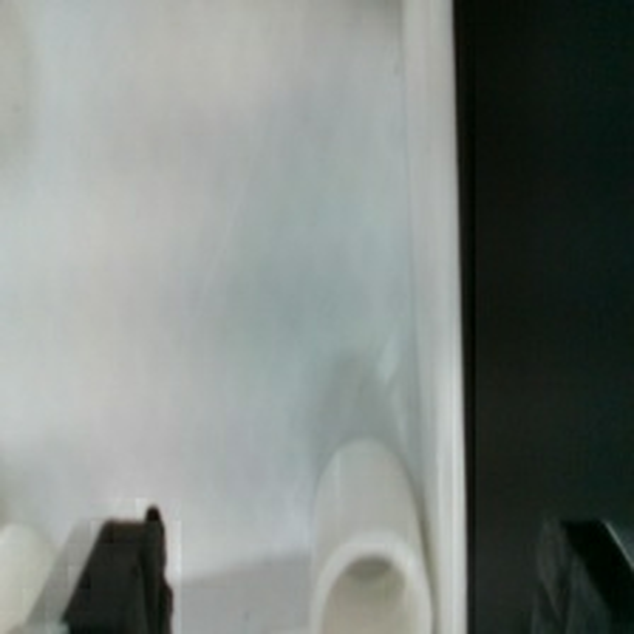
[INFO] lens-to-pixel 83,60 distance: 122 mm
[INFO] pixel 108,392 observed depth: 140 mm
[INFO] pixel 83,60 / pixel 58,89 distance: 9 mm
[INFO] sensor-to-pixel 216,544 distance: 149 mm
[INFO] depth at pixel 58,89: 123 mm
[INFO] real distance pixel 295,349 to pixel 598,386: 96 mm
[INFO] camera-to-pixel 295,349 distance: 138 mm
